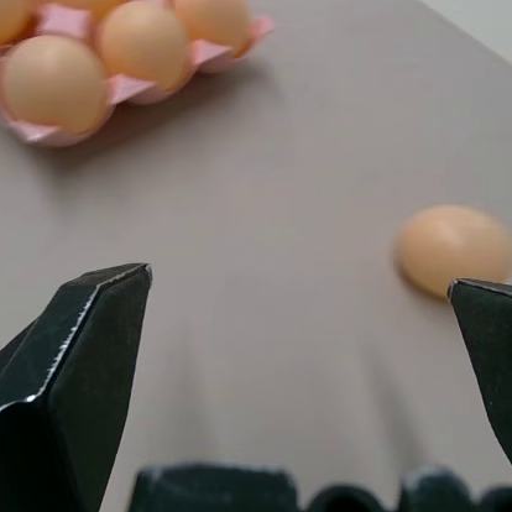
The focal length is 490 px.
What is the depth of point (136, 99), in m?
0.210
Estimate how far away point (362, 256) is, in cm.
20.9
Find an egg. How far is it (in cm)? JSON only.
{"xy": [53, 83], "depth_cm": 18.1}
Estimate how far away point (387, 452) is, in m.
0.160
